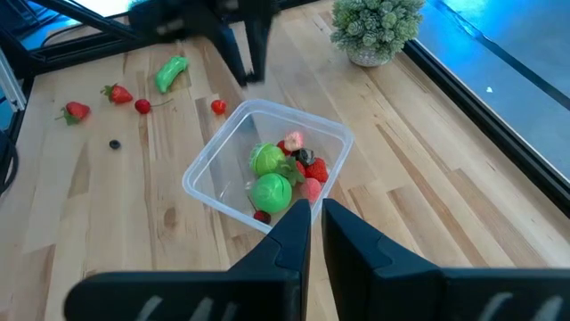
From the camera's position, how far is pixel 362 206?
39.3 cm

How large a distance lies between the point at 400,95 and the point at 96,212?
20.57 inches

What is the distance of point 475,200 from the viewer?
1.267 ft

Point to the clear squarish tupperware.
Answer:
(209, 169)

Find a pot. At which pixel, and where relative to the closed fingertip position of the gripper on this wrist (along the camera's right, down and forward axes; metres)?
(367, 59), offset (0.138, -0.209, 0.425)

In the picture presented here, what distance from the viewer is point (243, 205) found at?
0.404 metres

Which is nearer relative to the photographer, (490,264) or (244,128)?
(490,264)

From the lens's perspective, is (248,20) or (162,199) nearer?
(248,20)

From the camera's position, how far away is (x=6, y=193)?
0.447 metres

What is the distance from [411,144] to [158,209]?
1.280 feet

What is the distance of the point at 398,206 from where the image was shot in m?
0.389

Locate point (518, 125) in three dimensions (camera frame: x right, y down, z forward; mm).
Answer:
(1295, -206, 1602)

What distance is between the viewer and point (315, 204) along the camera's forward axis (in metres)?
0.380

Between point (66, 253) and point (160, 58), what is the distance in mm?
435

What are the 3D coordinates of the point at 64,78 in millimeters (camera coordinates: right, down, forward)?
(-482, -182, 620)

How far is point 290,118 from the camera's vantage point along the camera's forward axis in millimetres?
468

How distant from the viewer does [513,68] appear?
1.978 metres

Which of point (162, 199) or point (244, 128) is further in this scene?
point (244, 128)

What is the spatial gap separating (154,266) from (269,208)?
0.533 ft
